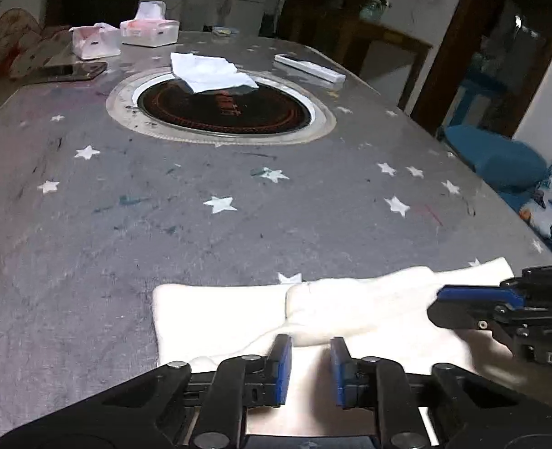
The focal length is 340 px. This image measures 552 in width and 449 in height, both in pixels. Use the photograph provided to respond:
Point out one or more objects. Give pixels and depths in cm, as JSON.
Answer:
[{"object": "white tissue", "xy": [209, 72], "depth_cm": 52.6}, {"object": "cream garment", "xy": [227, 320], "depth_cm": 16.6}, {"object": "grey star-print table", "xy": [218, 197], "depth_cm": 26.5}, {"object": "phone", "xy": [65, 72], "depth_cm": 44.6}, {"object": "round black hotplate", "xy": [225, 109], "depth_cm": 42.6}, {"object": "white remote", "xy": [309, 68], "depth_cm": 64.7}]

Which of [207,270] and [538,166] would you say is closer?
[207,270]

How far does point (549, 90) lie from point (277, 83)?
1776 millimetres

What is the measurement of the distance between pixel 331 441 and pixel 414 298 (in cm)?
16.5

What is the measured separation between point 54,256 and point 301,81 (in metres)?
0.537

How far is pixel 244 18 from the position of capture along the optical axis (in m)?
3.849

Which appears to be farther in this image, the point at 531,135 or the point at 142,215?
the point at 531,135

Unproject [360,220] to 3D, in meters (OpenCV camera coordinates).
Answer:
(0.072, -0.004, 0.283)

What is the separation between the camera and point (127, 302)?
17.6 centimetres

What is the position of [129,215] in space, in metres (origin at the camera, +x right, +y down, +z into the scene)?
(-0.106, -0.008, 0.230)

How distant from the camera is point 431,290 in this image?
0.677 ft

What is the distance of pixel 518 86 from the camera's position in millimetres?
2742

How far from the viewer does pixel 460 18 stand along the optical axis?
182.2cm

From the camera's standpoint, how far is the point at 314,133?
16.25 inches

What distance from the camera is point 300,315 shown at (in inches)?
6.78

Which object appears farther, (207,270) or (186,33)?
(186,33)

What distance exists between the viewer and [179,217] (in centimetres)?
23.9

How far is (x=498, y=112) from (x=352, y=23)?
2051 mm
